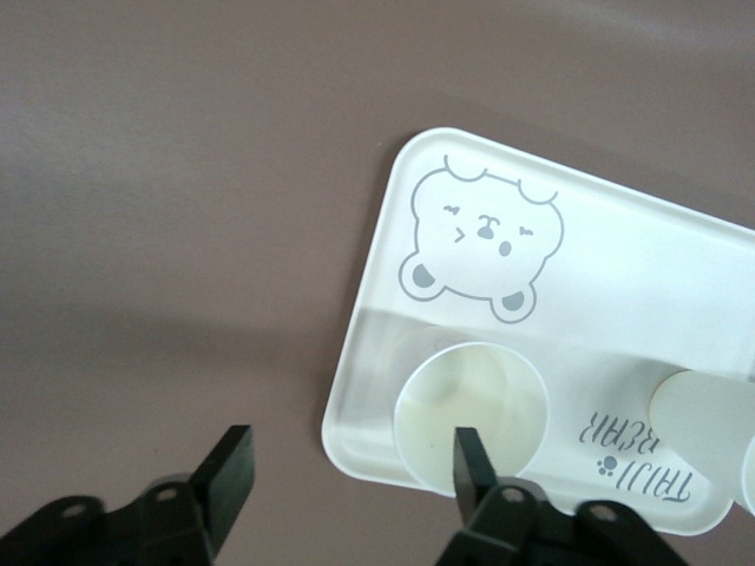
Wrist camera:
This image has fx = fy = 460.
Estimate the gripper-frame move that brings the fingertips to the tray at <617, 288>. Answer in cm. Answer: Right 16.9 centimetres; up 4.9 centimetres; forward 14.7 centimetres.
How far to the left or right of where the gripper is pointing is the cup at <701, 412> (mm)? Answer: Right 208 millimetres.
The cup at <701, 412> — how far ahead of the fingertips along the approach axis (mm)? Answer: Approx. 115 millimetres.
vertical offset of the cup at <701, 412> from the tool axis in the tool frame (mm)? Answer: Down 25 millimetres.
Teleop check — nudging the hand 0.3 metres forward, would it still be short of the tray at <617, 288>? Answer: No.
